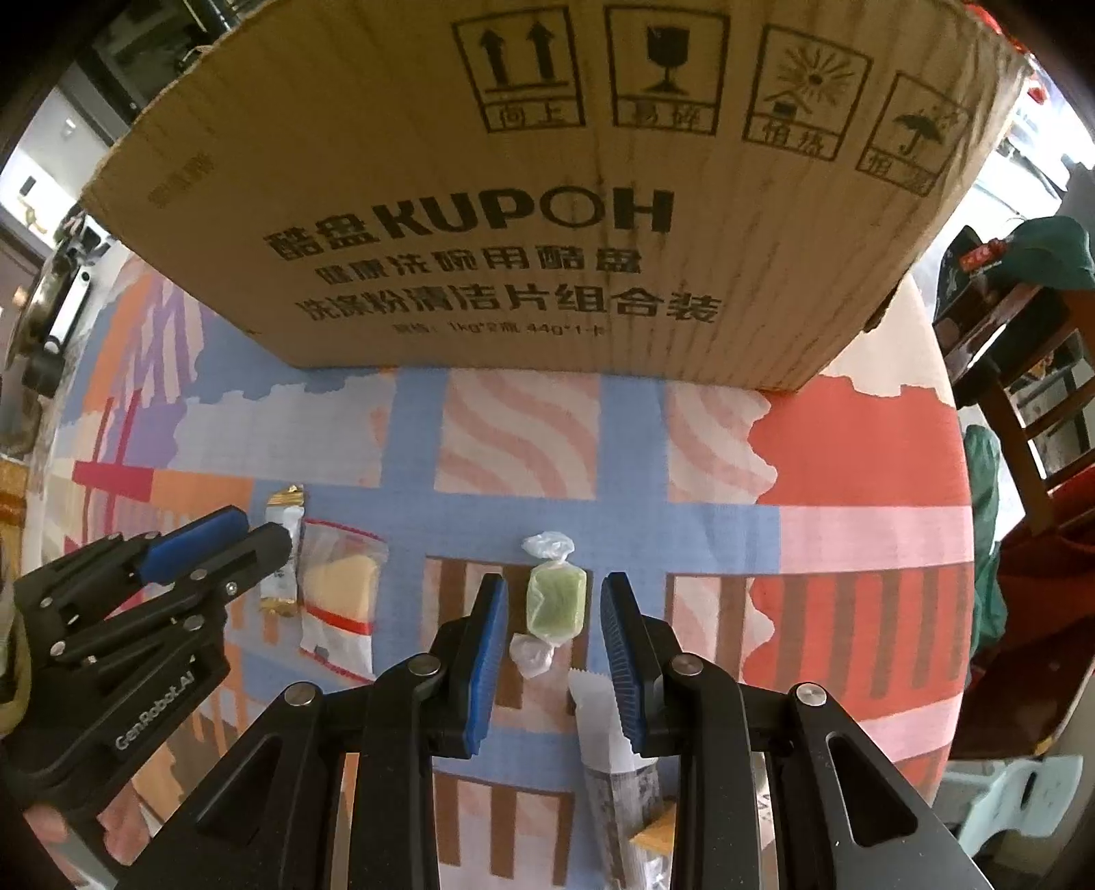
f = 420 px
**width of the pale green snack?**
1.9 centimeters

